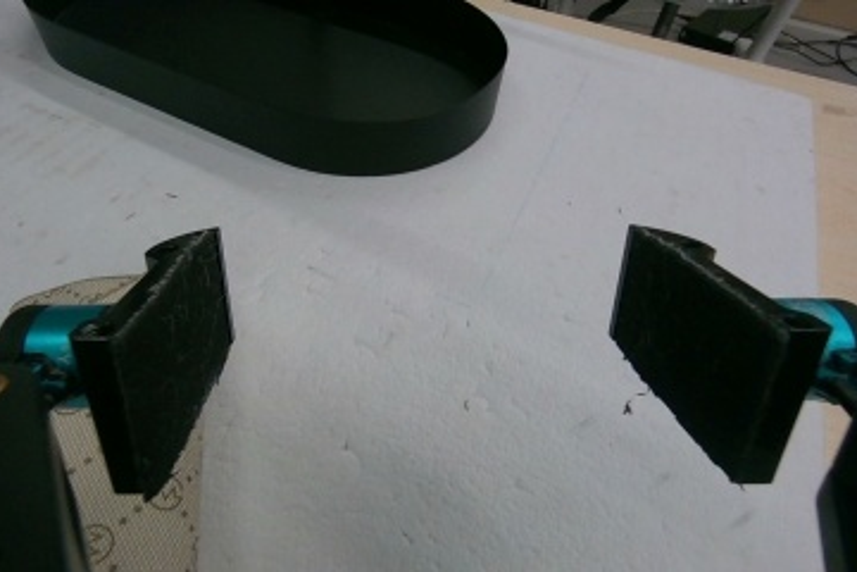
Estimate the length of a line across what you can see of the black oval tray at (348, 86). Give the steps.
Actual span ≈ 20.8 cm
Edge pixels: (108, 86), (498, 86)
Span in pixels = 498 - 108 = 390 px
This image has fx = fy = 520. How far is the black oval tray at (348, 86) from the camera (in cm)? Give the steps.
Distance from the camera = focal length · actual span / span in pixels = 520 · 20.8 / 390 = 27.7 cm
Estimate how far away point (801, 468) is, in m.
0.161
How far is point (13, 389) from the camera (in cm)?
6.3
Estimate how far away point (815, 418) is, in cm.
17.3
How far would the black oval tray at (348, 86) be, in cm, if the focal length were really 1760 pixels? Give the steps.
Distance from the camera = focal length · actual span / span in pixels = 1760 · 20.8 / 390 = 93.9 cm
